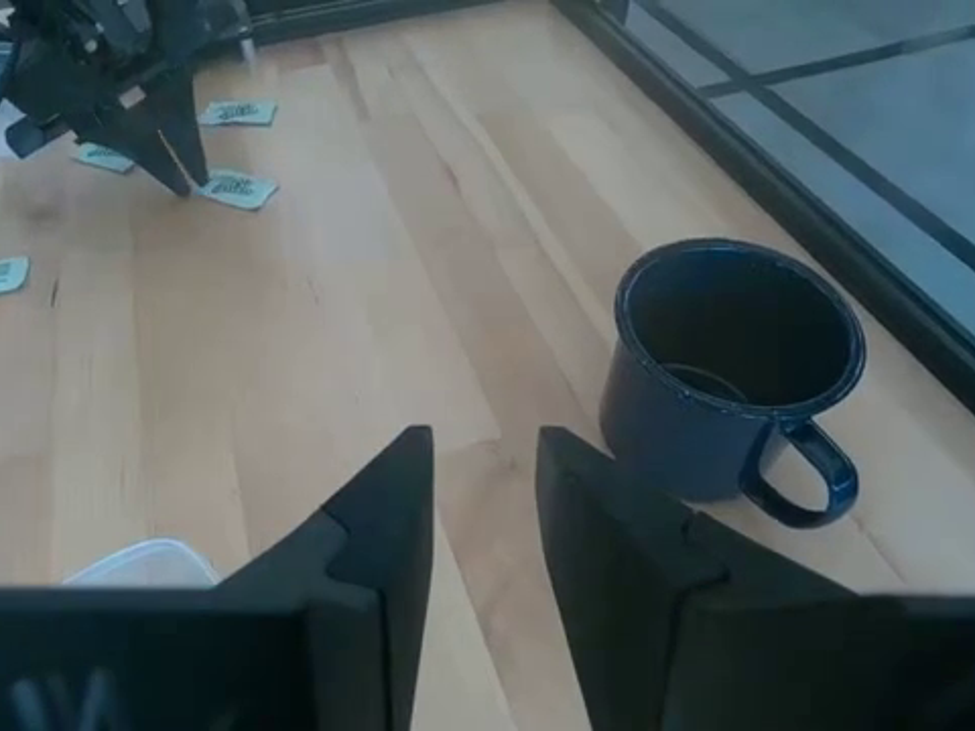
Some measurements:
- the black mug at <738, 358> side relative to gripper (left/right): right
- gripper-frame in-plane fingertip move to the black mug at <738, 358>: right 0.154 metres / down 0.062 metres
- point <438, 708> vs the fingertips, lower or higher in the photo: lower
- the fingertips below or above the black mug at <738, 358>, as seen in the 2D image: below
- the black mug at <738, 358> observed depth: 0.344 metres
